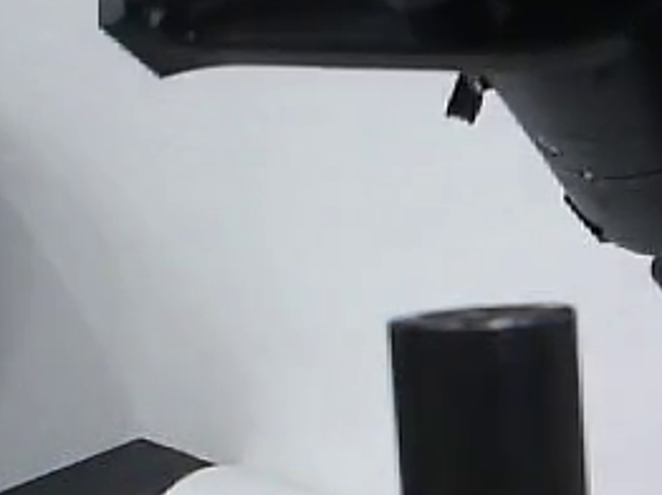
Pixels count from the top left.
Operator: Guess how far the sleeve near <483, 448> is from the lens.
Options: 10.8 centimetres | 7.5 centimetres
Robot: 10.8 centimetres
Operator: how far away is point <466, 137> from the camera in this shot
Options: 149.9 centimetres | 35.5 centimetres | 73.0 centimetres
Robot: 73.0 centimetres
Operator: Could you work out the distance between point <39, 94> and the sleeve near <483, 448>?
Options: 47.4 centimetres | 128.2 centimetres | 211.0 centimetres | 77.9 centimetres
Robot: 77.9 centimetres
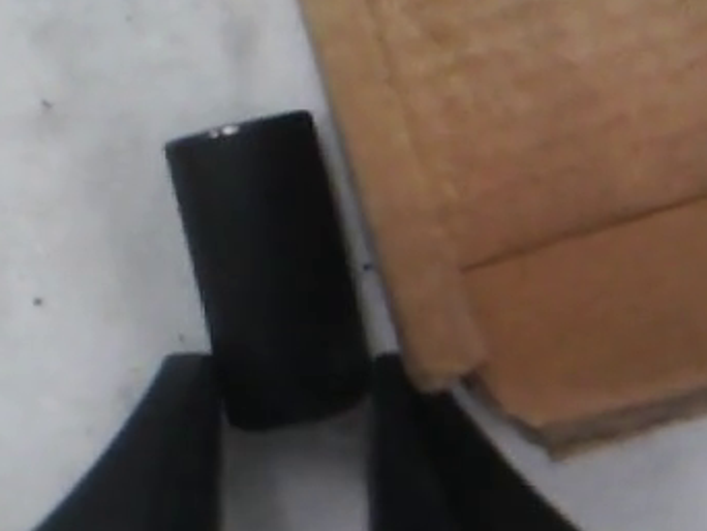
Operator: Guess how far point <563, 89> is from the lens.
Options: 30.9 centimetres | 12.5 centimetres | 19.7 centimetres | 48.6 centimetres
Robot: 12.5 centimetres
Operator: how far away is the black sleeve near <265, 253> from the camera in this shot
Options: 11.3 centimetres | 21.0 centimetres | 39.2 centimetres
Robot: 11.3 centimetres
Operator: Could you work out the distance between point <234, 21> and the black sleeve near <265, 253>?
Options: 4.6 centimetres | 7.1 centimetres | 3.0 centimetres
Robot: 3.0 centimetres
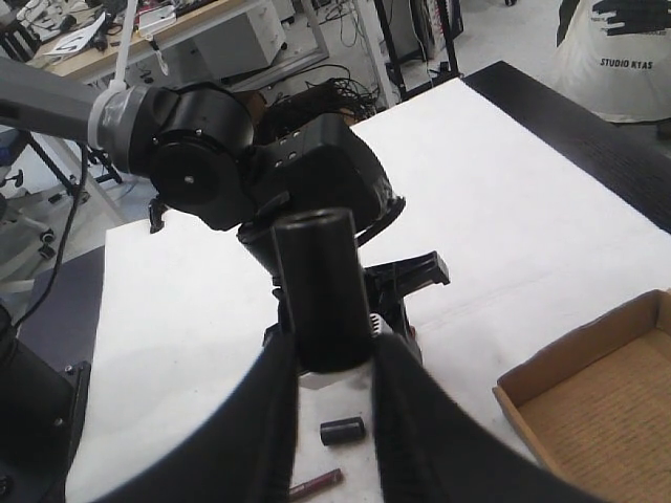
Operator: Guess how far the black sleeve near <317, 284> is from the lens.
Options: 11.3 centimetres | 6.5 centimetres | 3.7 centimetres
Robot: 11.3 centimetres
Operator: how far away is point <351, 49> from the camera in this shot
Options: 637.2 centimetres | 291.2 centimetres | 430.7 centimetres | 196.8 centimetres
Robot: 291.2 centimetres
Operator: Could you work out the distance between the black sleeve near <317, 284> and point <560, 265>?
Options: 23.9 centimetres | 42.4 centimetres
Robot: 42.4 centimetres
